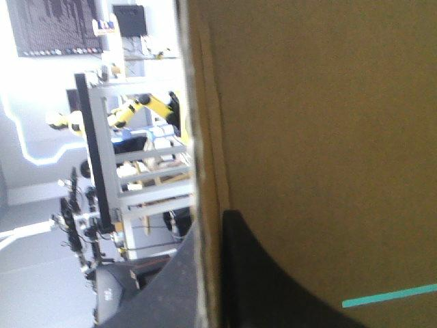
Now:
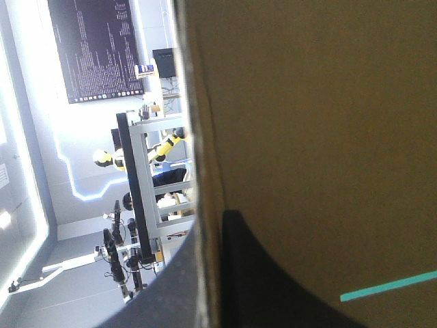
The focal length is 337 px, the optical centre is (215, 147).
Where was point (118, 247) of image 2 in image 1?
[75, 216]
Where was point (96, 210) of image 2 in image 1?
[50, 175]
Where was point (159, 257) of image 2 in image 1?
[119, 228]
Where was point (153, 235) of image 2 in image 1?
[113, 205]
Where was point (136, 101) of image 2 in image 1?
[94, 60]
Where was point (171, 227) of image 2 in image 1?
[132, 197]
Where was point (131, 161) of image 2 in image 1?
[90, 127]
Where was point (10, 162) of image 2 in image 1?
out of view
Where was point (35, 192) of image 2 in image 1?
out of view
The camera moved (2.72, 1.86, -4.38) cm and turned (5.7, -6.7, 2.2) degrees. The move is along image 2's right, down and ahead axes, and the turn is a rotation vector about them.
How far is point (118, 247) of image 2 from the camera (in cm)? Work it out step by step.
Same point in image 1: (75, 216)
Lens distortion: small
With the camera's turn undone = (75, 216) rotated by (-5.7, 6.7, -2.2) degrees = (120, 253)
Disparity in y = 253 − 247 = 6 px, too small to triangulate
Depth by eye ≈ 188.1 cm
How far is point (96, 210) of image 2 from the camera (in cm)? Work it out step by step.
Same point in image 1: (50, 175)
Lens distortion: small
With the camera's turn undone = (50, 175) rotated by (-5.7, 6.7, -2.2) degrees = (96, 212)
Disparity in y = 212 − 210 = 2 px, too small to triangulate
Depth by eye ≈ 405.5 cm
